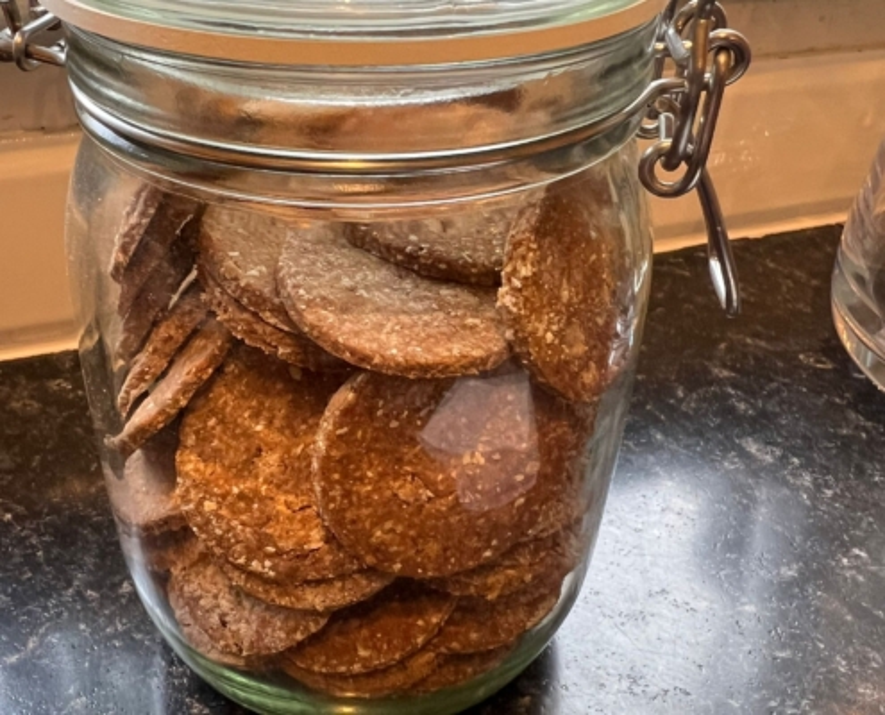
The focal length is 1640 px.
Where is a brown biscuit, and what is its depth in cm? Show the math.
Pixel: (437, 469)
Edge pixels: (317, 488), (580, 444)
Size in pixels = √((580 − 317)² + (488 − 444)²) = 267 px
Actual size ≈ 5.1 cm
Distance from the camera = focal length × actual size / size in pixels = 1640 × 5.1 / 267 = 31.3 cm
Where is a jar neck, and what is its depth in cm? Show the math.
Pixel: (353, 102)
Edge pixels: (84, 108), (648, 81)
Size in pixels = √((648 − 84)² + (108 − 81)²) = 565 px
Actual size ≈ 10.1 cm
Distance from the camera = focal length × actual size / size in pixels = 1640 × 10.1 / 565 = 29.3 cm
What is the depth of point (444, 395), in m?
0.313
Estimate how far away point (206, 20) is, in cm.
27.3
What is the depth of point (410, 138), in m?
0.291
